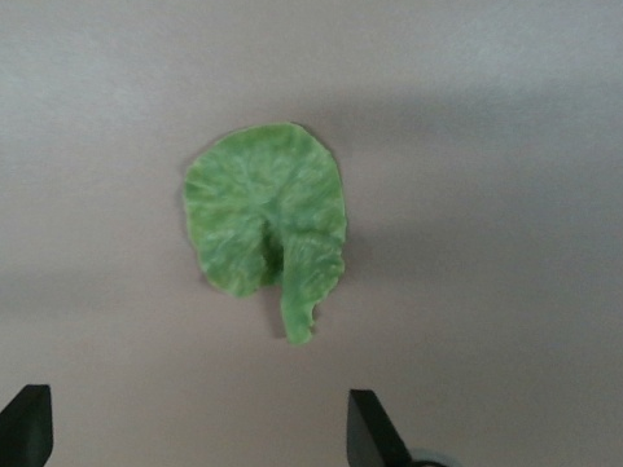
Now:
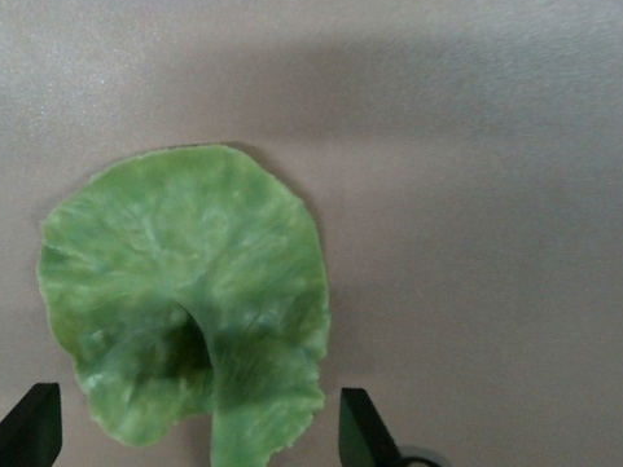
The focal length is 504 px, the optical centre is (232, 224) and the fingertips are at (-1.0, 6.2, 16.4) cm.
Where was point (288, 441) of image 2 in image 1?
[324, 294]
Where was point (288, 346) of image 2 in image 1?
[323, 235]
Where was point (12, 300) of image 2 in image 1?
[165, 215]
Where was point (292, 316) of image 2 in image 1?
[324, 219]
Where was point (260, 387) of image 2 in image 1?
[308, 259]
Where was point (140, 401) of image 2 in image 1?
[239, 272]
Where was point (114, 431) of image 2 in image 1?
[224, 288]
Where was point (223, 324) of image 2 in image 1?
[287, 223]
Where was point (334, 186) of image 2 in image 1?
[347, 146]
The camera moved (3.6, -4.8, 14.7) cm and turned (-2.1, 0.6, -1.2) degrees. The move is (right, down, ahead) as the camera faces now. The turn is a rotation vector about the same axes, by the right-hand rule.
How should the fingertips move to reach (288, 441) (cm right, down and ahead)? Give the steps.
Same point in image 1: (324, 294)
Lens distortion: small
Corrected for the turn = (324, 294) rotated by (2.1, -0.6, 1.2) degrees = (317, 277)
Parallax in y = 277 - 441 = -164 px
Pixels from centre = 277 - 224 = 53 px
Depth = (focal length * move down - pixels from centre * move ahead) / parallax = (504 * (-4.8) - 53 * 14.7) / (-164) = (-2419.2 - 779.1) / (-164) = -3198.3 / (-164) = 19.5 cm
Right of the camera = (x - centre x) * depth / focal length = (288 - 232) * 19.5 / 504 = 2.2 cm
Down from the camera = (y - centre y) * depth / focal length = (441 - 224) * 19.5 / 504 = 8.4 cm
Offset = (right, down, depth) - fingertips = (2.2, 8.4, 19.5) - (-1.0, 6.2, 16.4) = (3.2, 2.2, 3.1) cm
Between the fingers? no
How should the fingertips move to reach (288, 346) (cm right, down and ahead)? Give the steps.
Same point in image 1: (323, 235)
Lens distortion: small
Corrected for the turn = (323, 235) rotated by (2.1, -0.6, 1.2) degrees = (317, 218)
Parallax in y = 218 - 346 = -128 px
Pixels from centre = 218 - 224 = -6 px
Depth = (focal length * move down - pixels from centre * move ahead) / parallax = (504 * (-4.8) - (-6) * 14.7) / (-128) = (-2419.2 - (-88.2)) / (-128) = -2331 / (-128) = 18.2 cm
Right of the camera = (x - centre x) * depth / focal length = (288 - 232) * 18.2 / 504 = 2.0 cm
Down from the camera = (y - centre y) * depth / focal length = (346 - 224) * 18.2 / 504 = 4.4 cm
Offset = (right, down, depth) - fingertips = (2.0, 4.4, 18.2) - (-1.0, 6.2, 16.4) = (3.0, -1.8, 1.8) cm
Between the fingers? no
